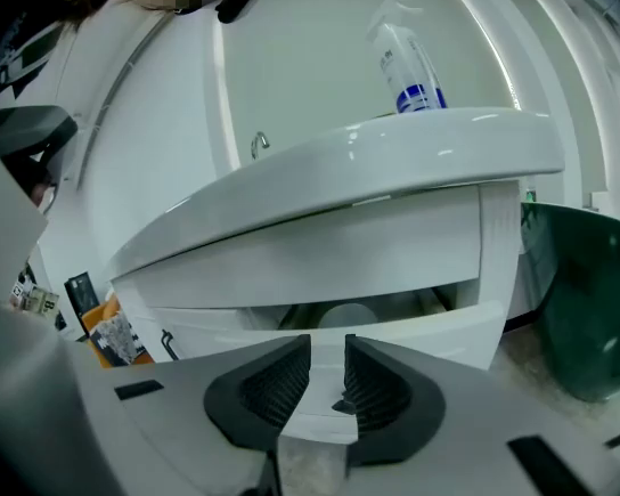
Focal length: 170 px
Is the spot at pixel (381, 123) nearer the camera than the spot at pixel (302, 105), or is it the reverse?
the spot at pixel (381, 123)
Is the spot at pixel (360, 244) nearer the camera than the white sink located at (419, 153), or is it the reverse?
the white sink located at (419, 153)
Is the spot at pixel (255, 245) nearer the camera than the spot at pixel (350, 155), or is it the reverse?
the spot at pixel (350, 155)
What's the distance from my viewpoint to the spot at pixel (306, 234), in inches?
about 6.5 inches
